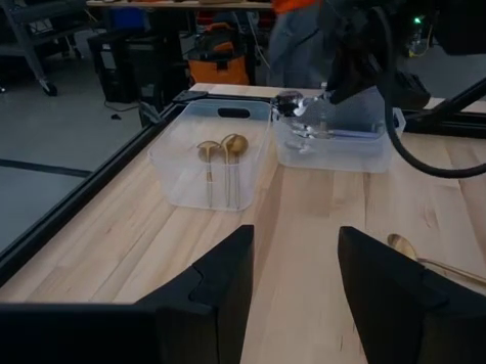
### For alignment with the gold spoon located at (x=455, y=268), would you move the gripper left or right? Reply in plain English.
To bring the tool in line with the gold spoon located at (x=455, y=268), nudge it right.

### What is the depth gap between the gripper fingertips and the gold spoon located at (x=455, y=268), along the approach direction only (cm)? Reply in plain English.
The approach depth from the fingertips to the gold spoon located at (x=455, y=268) is about 21.9 cm.

